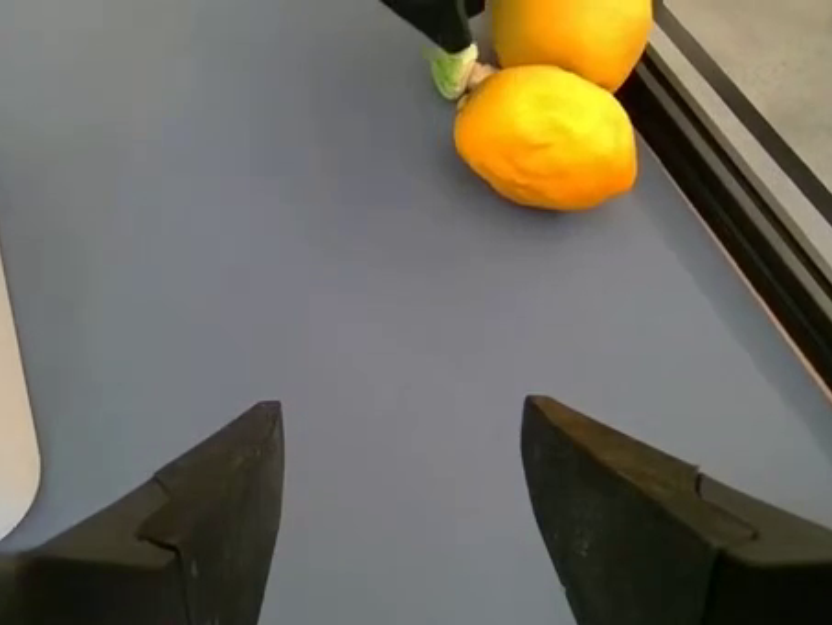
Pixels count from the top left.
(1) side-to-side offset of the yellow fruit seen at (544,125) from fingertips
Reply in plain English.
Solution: The lateral shift required before the jaws line up with the yellow fruit seen at (544,125) is 71 mm to the right.
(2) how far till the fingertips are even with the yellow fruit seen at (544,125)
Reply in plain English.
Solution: The gripper's remaining advance to be level with the yellow fruit seen at (544,125) is 151 mm.
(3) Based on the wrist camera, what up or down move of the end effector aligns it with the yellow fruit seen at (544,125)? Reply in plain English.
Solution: In the gripper frame, the vertical correction needed to align with the yellow fruit seen at (544,125) is 49 mm up.
